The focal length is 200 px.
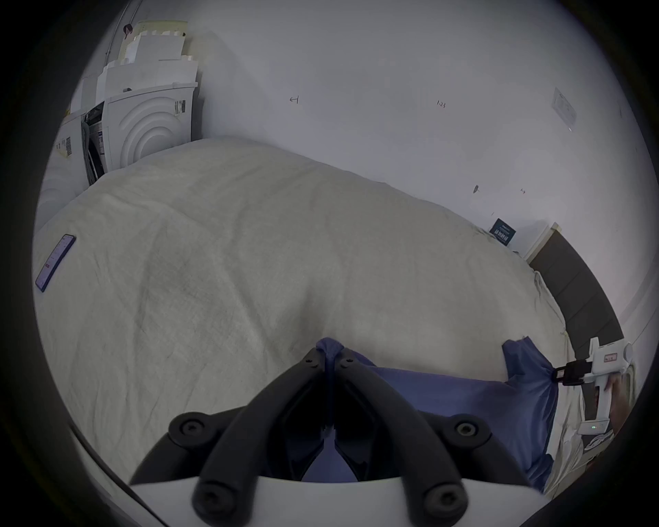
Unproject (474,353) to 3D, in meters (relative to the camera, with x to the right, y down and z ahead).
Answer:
(0.270, 0.167, 0.273)

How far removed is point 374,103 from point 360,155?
0.872 feet

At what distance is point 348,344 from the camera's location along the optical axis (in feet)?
0.784

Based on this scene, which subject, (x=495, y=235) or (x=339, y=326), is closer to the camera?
(x=339, y=326)

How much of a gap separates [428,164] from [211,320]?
38.56 inches

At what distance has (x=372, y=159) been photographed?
82.0cm

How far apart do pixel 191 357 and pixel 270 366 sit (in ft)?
0.315

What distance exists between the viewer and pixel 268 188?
1.555 feet

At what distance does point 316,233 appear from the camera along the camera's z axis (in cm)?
38.5

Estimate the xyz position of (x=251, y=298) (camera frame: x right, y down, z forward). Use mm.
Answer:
(-107, 47, 247)

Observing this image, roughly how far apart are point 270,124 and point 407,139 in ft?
2.227

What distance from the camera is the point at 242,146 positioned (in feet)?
2.370

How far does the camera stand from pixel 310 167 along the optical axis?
698 millimetres

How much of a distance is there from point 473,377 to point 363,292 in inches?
10.03

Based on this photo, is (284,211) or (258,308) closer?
(258,308)

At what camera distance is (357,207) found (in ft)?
1.740

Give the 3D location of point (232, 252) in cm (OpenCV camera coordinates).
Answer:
(-15.8, -1.9, 29.2)

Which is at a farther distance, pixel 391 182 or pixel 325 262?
pixel 391 182

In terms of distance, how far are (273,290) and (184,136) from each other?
3.787 feet

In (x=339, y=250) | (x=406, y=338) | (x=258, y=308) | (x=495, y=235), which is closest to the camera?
(x=258, y=308)

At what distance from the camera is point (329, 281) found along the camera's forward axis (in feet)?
1.002

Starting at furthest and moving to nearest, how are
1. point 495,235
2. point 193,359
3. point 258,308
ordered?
1. point 495,235
2. point 258,308
3. point 193,359

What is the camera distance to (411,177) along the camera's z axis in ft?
2.692
